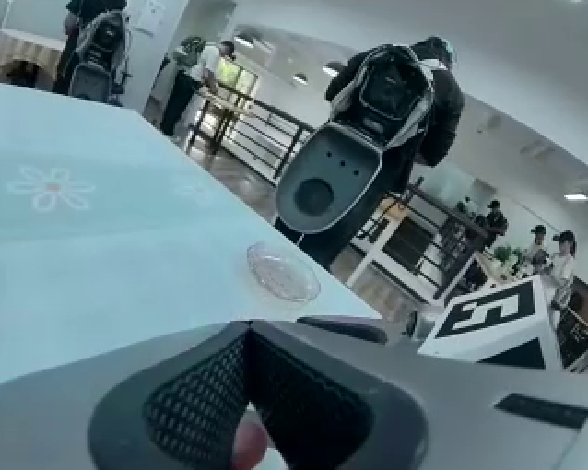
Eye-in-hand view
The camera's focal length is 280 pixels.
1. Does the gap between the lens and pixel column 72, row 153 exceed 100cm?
no
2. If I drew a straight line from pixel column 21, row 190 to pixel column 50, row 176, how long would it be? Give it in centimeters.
My estimate is 8.2cm.
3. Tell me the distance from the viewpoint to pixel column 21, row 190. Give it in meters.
That's 0.315m.
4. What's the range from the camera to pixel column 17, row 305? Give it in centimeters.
Looks like 20.9cm.
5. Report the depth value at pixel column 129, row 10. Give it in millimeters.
That's 2301mm.
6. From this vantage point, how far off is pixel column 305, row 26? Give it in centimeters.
Maybe 319.6cm.
